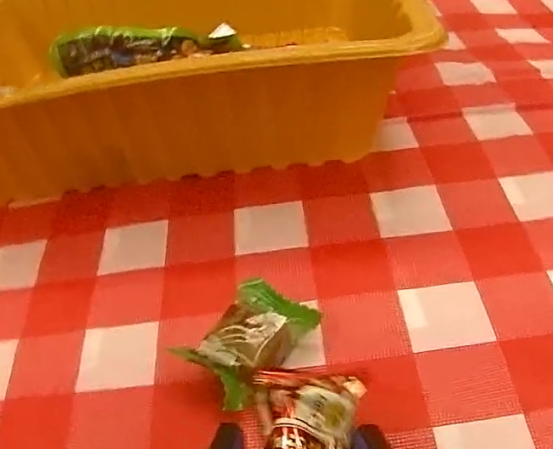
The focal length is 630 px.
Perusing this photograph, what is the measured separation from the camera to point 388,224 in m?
0.248

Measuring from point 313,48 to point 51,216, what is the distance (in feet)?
0.472

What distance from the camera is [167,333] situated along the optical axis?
8.58 inches

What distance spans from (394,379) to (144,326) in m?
0.091

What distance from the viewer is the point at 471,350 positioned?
0.638 feet

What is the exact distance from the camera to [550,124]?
0.290 meters

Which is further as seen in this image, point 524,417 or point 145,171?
point 145,171

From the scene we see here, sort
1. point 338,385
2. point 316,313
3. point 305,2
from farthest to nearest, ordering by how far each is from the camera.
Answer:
point 305,2
point 316,313
point 338,385

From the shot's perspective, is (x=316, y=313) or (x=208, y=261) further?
(x=208, y=261)

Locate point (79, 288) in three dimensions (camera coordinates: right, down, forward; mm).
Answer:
(-78, 24, 243)

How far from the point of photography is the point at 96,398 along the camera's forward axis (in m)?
0.199

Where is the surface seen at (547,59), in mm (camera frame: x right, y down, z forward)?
(158, -101, 344)

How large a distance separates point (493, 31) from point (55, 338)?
31.7 centimetres

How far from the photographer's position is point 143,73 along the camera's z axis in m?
0.225

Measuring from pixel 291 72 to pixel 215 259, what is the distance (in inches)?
3.04

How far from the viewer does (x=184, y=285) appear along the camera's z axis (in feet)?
0.774

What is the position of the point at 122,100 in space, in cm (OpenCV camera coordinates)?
(-6.1, -5.0, 24.6)

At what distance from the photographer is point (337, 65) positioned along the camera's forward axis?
0.770ft

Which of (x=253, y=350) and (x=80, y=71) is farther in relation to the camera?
(x=80, y=71)

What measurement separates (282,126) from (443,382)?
0.416ft

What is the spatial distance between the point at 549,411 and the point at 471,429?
0.083 feet

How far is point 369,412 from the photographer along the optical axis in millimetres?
182

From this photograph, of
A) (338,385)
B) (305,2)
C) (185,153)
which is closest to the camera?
(338,385)
